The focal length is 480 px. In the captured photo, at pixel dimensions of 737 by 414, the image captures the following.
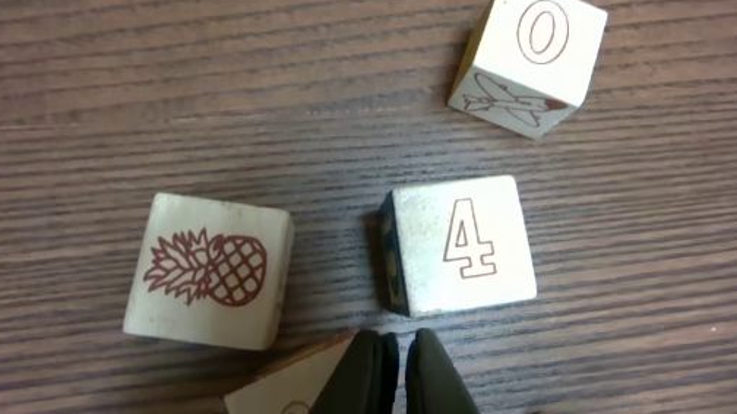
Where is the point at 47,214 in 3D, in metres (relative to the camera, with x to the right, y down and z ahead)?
(-0.088, 0.002, 0.133)

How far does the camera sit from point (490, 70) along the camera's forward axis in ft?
0.391

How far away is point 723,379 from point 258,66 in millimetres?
168

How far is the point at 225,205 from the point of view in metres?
0.107

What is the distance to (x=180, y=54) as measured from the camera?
5.71 inches

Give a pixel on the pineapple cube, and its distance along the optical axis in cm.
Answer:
(209, 271), 10.4 cm

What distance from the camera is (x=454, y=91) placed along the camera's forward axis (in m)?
0.142

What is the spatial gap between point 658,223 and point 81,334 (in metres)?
0.170

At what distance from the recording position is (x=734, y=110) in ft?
0.512

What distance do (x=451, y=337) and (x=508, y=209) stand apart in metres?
0.045

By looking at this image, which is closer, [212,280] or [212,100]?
[212,280]

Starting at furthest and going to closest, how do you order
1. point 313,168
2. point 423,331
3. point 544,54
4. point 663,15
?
point 663,15 → point 313,168 → point 544,54 → point 423,331

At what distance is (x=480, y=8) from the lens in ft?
0.509

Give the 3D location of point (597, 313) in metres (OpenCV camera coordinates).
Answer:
(0.068, 0.032, 0.139)

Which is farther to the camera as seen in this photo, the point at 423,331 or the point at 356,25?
the point at 356,25

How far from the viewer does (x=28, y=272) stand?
0.130 meters

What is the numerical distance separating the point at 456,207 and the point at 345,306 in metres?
0.046

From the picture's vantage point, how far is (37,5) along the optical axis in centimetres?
14.4
